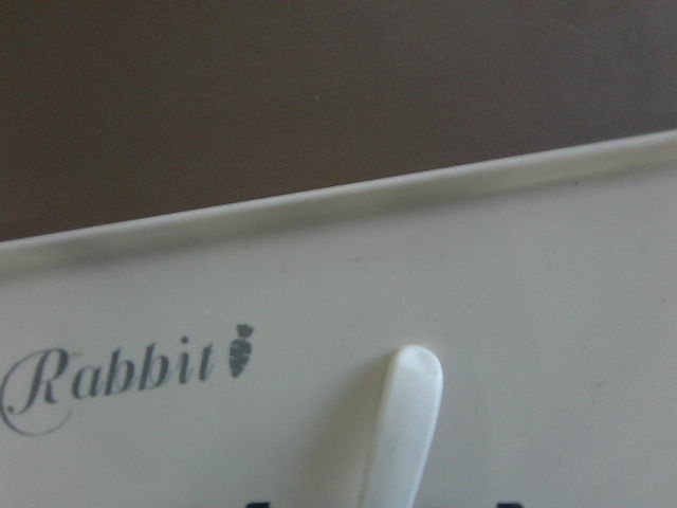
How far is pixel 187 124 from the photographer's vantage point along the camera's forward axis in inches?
6.18

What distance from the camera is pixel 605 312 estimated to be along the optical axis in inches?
6.00

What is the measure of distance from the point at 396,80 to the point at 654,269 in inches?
3.91

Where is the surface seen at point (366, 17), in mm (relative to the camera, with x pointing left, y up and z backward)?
(-8, 74, -153)

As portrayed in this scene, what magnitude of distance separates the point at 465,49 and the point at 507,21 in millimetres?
15

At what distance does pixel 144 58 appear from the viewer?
15.7cm

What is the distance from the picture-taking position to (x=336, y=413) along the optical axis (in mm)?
157

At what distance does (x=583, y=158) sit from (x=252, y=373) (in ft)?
0.407

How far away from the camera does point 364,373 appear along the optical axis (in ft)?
0.512

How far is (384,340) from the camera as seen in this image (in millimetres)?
155

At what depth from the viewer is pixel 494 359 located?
0.506 feet

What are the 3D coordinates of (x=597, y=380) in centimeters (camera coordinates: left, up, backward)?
(-8.1, -4.0, -15.3)

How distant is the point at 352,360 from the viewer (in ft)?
0.512

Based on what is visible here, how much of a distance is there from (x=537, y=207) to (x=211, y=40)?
11.6 cm

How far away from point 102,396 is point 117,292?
3.4cm

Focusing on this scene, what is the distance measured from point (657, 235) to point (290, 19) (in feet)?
0.435

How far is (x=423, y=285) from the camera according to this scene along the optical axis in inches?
6.07

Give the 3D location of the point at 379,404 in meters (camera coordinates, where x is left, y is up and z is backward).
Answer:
(-0.012, -0.048, -0.155)
